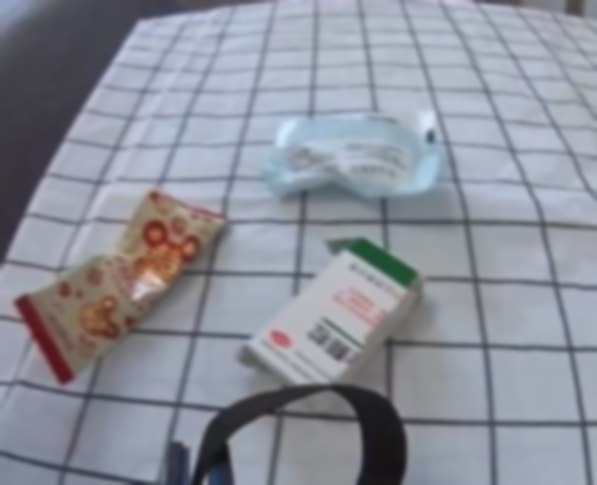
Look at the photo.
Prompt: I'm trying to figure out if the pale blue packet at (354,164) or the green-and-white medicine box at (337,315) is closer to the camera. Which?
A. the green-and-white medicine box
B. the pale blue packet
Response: A.

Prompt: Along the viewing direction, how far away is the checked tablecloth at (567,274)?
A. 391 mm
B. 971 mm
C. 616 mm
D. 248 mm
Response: D.

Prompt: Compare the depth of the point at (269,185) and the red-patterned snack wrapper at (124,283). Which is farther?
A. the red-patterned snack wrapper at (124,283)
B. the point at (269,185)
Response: B.

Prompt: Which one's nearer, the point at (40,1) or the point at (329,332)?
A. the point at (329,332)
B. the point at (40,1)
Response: A.

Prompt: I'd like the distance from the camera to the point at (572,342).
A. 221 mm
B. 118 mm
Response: A.

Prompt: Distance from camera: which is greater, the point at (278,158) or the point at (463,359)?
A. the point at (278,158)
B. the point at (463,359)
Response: A.

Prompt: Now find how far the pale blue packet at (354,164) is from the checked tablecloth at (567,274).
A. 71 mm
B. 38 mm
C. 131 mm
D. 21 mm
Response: C.

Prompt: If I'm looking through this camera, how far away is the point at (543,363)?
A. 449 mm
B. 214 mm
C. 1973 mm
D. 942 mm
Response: B.

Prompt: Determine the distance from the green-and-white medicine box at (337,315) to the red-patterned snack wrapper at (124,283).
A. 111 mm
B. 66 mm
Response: A.

